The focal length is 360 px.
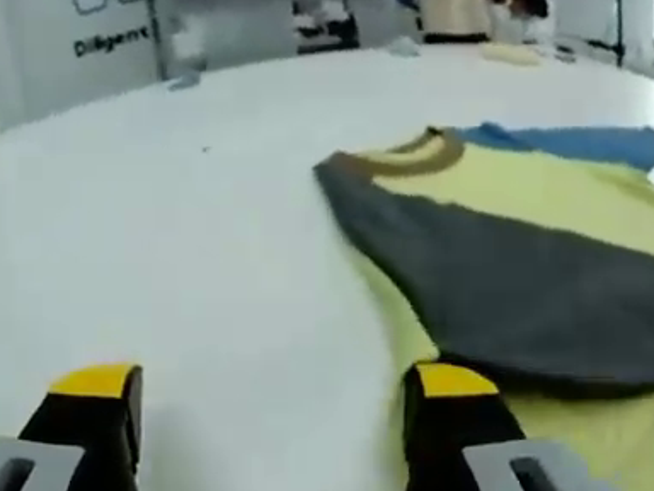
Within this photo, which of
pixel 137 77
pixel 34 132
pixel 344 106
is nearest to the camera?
pixel 344 106

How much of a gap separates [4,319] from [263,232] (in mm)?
179

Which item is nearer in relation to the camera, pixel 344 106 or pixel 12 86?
pixel 344 106

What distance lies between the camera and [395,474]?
105mm

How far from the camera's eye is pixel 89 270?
7.65 inches

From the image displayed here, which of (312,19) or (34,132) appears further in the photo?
(312,19)

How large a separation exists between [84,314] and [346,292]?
0.466 feet

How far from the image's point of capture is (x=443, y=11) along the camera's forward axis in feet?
3.72

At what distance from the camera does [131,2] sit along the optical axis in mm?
1746

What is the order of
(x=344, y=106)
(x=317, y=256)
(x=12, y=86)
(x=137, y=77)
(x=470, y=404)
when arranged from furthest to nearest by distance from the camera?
(x=137, y=77) > (x=12, y=86) > (x=344, y=106) > (x=317, y=256) > (x=470, y=404)

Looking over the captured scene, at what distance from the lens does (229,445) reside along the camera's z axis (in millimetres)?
115

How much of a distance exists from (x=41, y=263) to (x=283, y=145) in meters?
0.24

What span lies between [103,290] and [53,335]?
4.1 centimetres

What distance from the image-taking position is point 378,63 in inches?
30.06

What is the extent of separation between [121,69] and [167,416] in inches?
101.11

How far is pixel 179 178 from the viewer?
297 millimetres

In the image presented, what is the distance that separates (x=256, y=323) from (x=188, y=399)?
0.05 meters

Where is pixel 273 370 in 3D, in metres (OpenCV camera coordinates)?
(-0.021, 0.052, 0.143)

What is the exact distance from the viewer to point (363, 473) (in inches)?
4.22

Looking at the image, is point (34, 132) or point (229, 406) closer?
point (229, 406)

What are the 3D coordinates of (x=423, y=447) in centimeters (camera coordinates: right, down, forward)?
(2.5, 5.0, 7.8)

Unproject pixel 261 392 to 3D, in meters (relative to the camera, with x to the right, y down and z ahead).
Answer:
(-0.024, 0.059, 0.135)

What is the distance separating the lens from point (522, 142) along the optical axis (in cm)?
32.3
